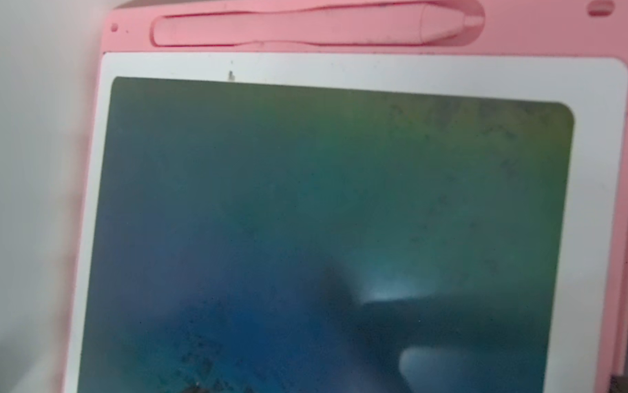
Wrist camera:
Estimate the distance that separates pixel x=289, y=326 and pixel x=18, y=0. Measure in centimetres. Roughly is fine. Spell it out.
Twelve centimetres

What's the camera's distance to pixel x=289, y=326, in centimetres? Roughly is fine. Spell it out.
Twelve centimetres

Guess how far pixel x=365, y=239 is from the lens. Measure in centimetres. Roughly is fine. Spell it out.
Ten centimetres

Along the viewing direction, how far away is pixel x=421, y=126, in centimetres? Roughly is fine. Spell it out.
Ten centimetres

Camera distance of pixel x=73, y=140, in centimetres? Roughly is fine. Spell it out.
Seventeen centimetres

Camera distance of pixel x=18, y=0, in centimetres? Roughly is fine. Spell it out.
Fifteen centimetres

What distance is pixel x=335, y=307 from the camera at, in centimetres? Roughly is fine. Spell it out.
Eleven centimetres

